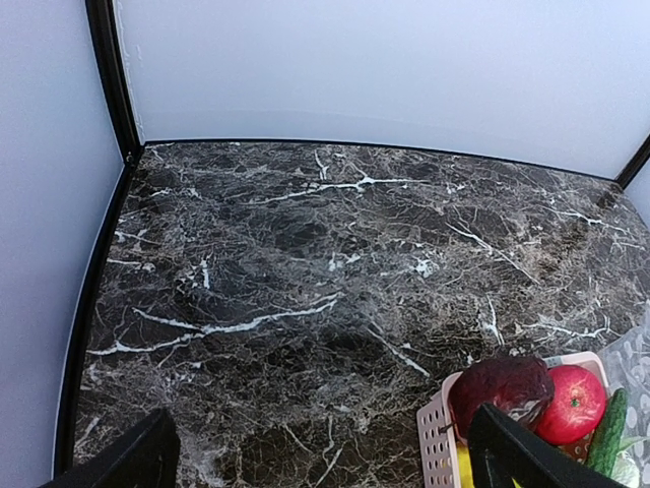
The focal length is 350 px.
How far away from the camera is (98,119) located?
0.420 meters

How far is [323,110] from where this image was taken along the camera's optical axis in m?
0.536

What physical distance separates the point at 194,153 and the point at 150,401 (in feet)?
1.209

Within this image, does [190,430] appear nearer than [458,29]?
Yes

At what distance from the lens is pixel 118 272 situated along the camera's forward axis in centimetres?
36.8

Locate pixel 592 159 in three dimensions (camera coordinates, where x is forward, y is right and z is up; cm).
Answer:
(64.9, 67.6, 21.0)

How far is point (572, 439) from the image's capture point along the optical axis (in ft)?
0.688

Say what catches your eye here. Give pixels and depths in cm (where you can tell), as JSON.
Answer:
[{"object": "eggplant", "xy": [503, 384], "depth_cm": 20.3}, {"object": "basket", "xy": [435, 432]}]

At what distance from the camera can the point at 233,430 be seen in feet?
0.940

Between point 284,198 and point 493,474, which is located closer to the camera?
point 493,474

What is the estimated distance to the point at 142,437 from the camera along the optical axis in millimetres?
73

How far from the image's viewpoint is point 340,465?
10.93 inches

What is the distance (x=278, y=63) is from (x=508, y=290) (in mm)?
457

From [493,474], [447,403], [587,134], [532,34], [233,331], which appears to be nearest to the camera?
[493,474]

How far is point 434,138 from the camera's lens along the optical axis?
23.46 inches

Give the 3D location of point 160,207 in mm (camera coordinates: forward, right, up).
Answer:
(435, -209, 50)

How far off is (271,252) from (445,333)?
0.739 ft

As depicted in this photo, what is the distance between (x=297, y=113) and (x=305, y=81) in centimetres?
5.8
